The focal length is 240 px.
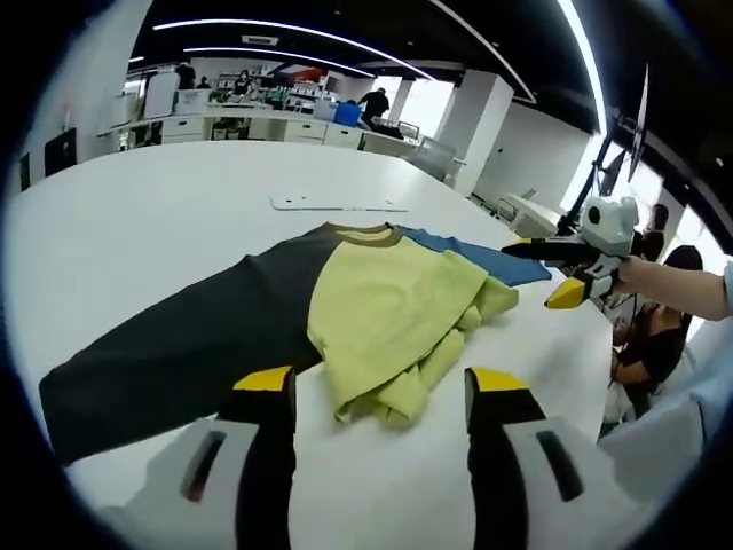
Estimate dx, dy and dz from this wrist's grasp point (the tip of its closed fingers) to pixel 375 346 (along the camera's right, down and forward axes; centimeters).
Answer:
(0.0, 1.5, 7.0)

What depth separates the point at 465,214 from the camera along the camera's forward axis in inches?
26.32

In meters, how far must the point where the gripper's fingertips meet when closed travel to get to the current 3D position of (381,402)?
0.056

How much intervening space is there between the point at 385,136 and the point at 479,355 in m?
2.606

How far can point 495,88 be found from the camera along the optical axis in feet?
9.661

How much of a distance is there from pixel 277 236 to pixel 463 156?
424.3 centimetres

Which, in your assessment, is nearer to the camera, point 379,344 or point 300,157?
point 379,344

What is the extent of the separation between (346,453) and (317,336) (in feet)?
0.320

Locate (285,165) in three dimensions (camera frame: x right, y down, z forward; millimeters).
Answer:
(-239, -266, 554)

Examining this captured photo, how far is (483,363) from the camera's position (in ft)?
0.759

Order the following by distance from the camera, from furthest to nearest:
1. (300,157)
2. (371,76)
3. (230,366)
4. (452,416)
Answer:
1. (371,76)
2. (300,157)
3. (452,416)
4. (230,366)

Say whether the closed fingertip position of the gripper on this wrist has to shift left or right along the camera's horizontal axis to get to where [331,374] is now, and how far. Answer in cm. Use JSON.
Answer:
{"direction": "left", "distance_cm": 3.1}

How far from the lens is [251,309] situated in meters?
0.196

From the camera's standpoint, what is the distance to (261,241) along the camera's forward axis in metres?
0.282

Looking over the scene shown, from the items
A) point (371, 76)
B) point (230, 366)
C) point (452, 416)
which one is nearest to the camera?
point (230, 366)

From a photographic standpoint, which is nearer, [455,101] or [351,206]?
[351,206]

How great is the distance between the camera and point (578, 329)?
1.185ft

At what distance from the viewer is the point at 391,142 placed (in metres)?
2.633

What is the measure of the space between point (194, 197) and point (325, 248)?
0.880ft

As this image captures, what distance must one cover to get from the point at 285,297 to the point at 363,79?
7387 mm

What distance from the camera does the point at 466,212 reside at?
68.9 centimetres

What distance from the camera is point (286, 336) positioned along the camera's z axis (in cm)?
18.8

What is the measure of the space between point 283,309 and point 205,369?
0.093m

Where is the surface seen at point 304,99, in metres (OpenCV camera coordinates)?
(-1.714, -3.910, 4.398)

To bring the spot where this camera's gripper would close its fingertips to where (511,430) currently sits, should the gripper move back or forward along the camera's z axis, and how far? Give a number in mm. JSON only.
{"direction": "back", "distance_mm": 68}

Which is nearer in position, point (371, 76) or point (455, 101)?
point (455, 101)

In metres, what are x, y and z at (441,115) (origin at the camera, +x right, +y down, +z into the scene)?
(1.394, -3.371, 4.426)
